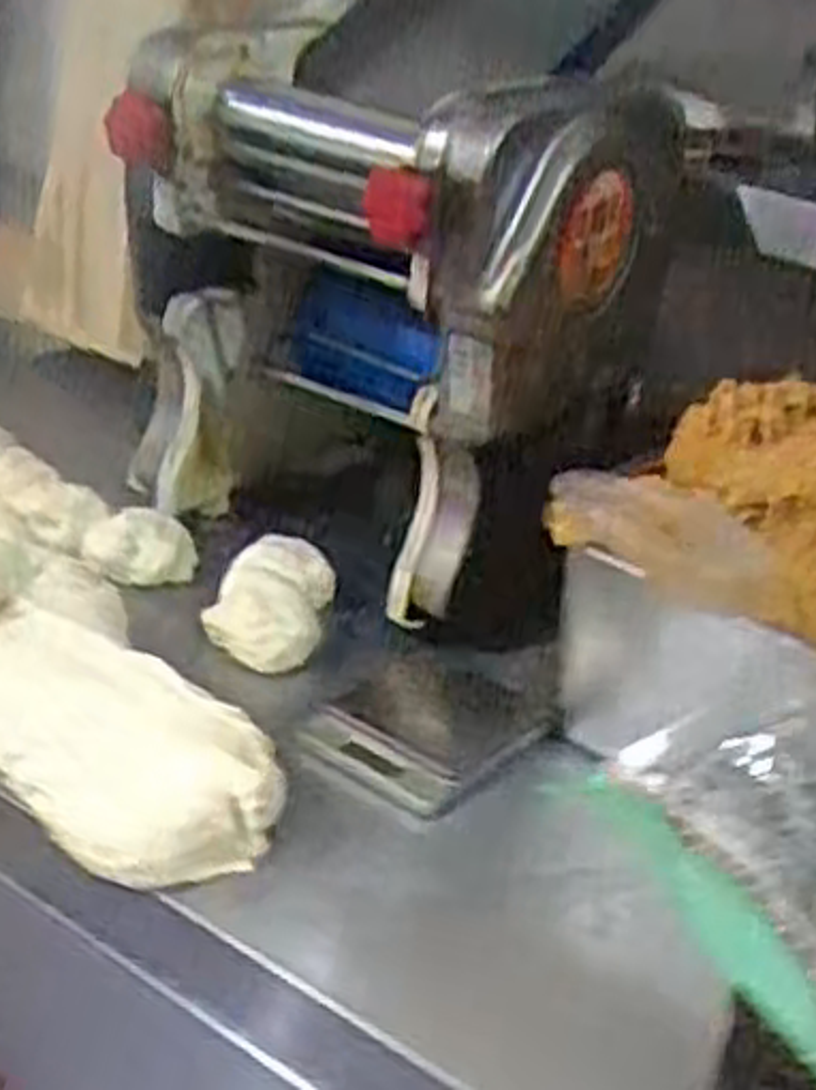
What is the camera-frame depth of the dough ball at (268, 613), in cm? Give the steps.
Edge pixels: (309, 543), (239, 664)
True span across the view: about 9.5 cm
Span in pixels = sqrt((309 - 239)^2 + (664 - 543)^2) = 140 px
Focal length: about 1440 px
Distance from the camera = focal length * true span / span in pixels = 1440 * 9.5 / 140 = 97.7 cm
